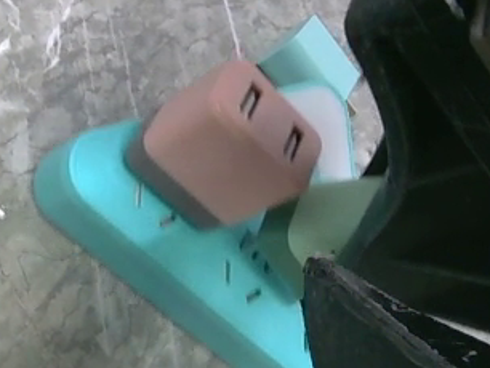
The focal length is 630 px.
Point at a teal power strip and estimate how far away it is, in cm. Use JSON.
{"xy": [207, 280], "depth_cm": 20.8}
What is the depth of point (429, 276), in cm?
15.4
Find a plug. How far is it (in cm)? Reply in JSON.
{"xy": [228, 149], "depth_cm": 17.5}
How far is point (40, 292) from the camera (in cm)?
20.5
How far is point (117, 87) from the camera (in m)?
0.260
